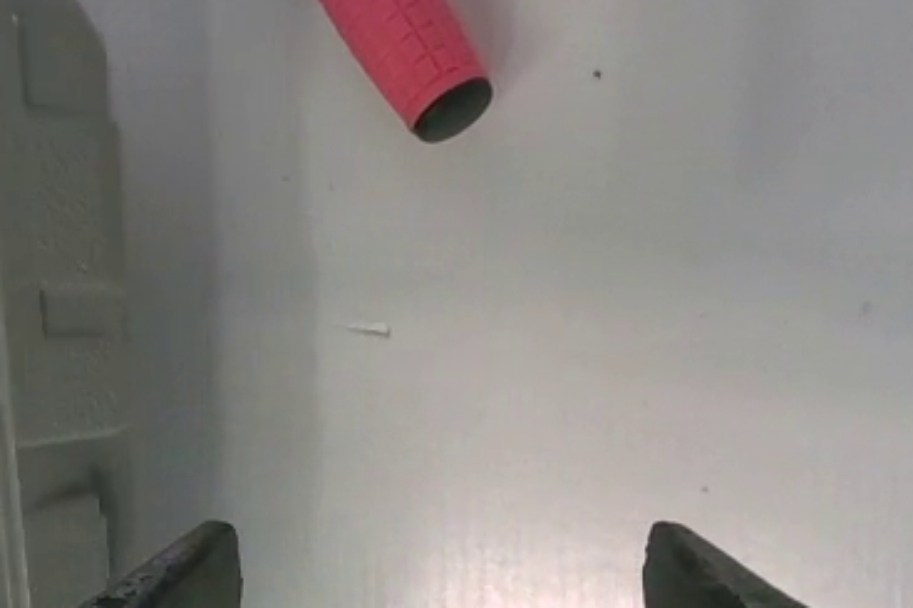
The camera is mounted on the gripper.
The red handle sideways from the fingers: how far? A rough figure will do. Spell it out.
Left by one centimetre
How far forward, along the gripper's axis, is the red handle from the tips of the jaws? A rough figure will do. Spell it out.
Ten centimetres
